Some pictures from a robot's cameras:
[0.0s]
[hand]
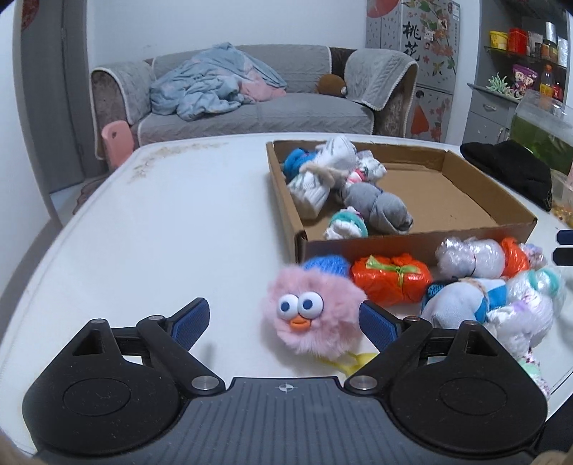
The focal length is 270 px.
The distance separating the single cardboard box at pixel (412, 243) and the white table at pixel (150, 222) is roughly 28 cm.
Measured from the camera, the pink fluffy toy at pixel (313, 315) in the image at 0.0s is 15 cm away.
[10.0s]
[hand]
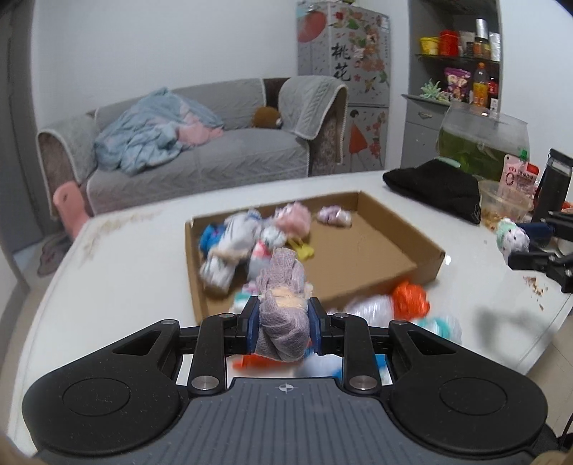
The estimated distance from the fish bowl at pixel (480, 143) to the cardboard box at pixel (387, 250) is 45 cm.
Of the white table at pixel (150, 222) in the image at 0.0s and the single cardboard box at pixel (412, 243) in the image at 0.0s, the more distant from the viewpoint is the white table.
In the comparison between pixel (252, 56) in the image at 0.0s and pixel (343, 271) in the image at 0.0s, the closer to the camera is pixel (343, 271) in the image at 0.0s.
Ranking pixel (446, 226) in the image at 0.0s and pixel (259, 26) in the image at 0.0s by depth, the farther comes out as pixel (259, 26) in the image at 0.0s.
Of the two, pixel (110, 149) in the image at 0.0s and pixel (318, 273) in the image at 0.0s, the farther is pixel (110, 149) in the image at 0.0s.
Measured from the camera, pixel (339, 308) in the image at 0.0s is 15 cm away.
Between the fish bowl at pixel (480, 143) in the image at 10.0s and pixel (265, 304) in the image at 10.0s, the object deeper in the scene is the fish bowl at pixel (480, 143) in the image at 10.0s.
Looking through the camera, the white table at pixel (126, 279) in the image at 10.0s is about 36 cm away.
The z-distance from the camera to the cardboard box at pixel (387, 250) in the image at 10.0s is 41 cm.
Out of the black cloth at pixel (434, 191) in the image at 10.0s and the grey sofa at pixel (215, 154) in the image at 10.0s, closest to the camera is the black cloth.
